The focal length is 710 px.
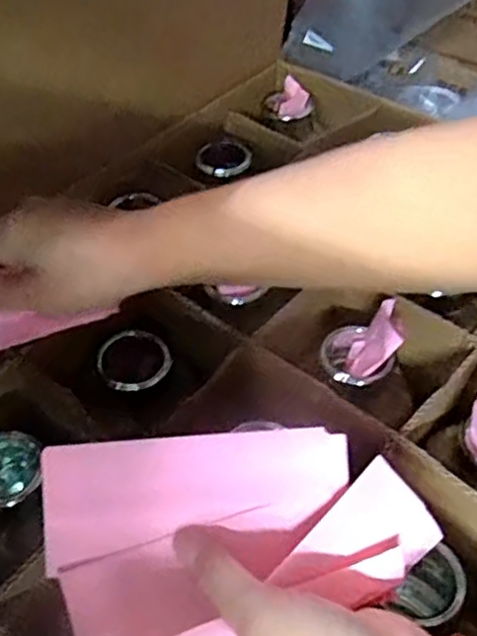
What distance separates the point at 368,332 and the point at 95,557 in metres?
0.273

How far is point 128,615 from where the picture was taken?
300 mm

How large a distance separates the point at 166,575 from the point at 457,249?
0.196 m

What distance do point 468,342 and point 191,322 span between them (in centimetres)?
19.5

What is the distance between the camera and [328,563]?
12.43 inches

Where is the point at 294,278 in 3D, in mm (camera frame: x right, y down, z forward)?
(28, -20, 357)

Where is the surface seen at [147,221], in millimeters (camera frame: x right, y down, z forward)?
(-46, -49, 358)

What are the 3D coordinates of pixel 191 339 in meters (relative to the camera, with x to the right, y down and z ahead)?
(-0.034, 0.015, 0.509)

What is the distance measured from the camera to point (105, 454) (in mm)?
320

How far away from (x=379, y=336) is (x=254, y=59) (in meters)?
0.379

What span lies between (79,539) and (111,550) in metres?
0.015

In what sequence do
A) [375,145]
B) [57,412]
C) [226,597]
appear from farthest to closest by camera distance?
[57,412]
[375,145]
[226,597]

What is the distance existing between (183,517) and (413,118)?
0.507 metres

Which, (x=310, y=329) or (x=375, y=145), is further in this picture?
(x=310, y=329)

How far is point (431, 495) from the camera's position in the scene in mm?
442

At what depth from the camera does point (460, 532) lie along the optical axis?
1.438ft

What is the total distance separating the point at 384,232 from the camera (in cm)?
32.9

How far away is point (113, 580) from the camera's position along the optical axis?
310mm

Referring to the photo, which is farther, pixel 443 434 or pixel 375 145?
pixel 443 434

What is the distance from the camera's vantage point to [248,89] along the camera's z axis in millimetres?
753

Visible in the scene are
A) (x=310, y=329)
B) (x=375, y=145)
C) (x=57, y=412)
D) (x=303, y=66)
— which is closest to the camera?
(x=375, y=145)

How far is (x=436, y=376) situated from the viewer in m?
0.525
